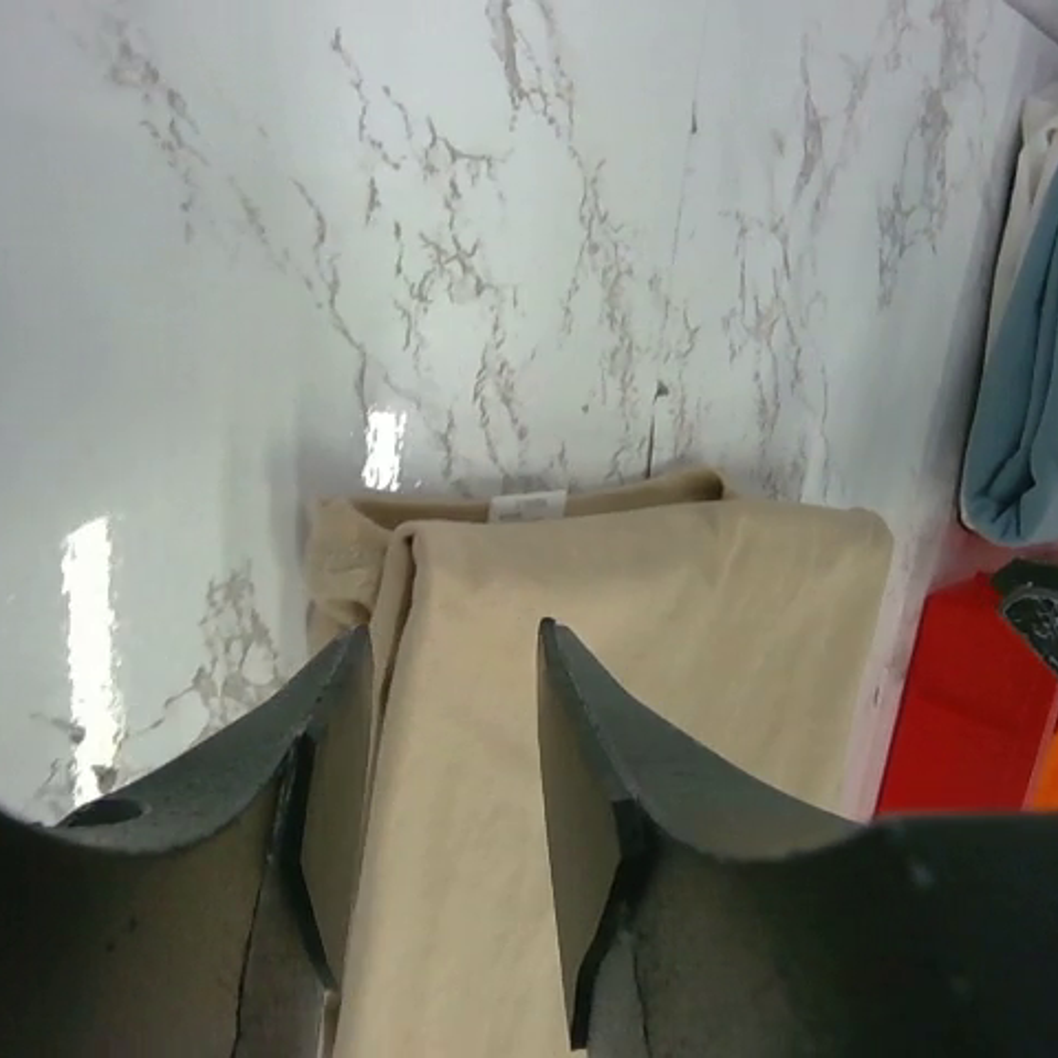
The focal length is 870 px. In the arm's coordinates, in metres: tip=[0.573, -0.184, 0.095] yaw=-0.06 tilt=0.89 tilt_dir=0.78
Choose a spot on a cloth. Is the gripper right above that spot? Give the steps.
Cloth: pixel (728, 607)
Spot straight below the gripper: (247, 545)
Gap right in the image ≈ 0.162 m
Gap up in the image ≈ -0.046 m
Image right, in the arm's axes = (cos(yaw), sin(yaw)) = (cos(-0.06), sin(-0.06)) = (0.998, -0.060)
Image up, in the arm's axes = (-sin(yaw), cos(yaw)) = (0.060, 0.998)
Move = gap right * image right + gap up * image up = 0.162 * (0.998, -0.060) + (-0.046) * (0.060, 0.998) = (0.159, -0.056) m
New position = tip + move = (0.573, -0.184) + (0.159, -0.056) = (0.732, -0.240) m
Length of the move = sqrt(0.159^2 + (-0.056)^2) = 0.169 m
Lined up (within 0.02 m)? 0.169 >= 0.02, so no
